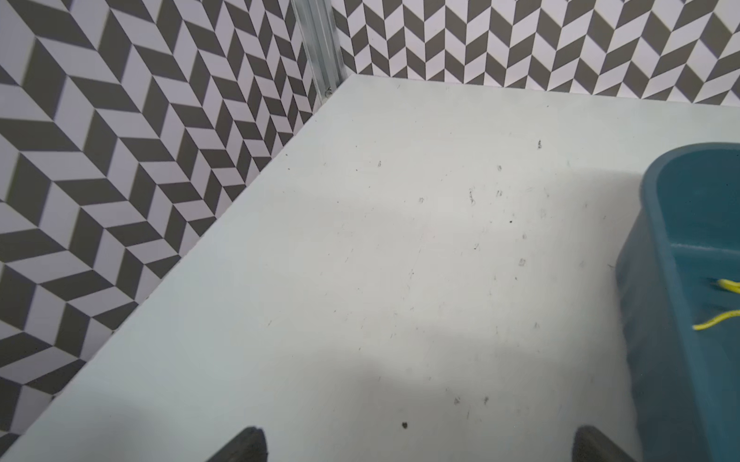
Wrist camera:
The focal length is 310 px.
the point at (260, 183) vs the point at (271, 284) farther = The point at (260, 183)
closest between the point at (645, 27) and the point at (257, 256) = The point at (257, 256)
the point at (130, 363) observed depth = 227 mm
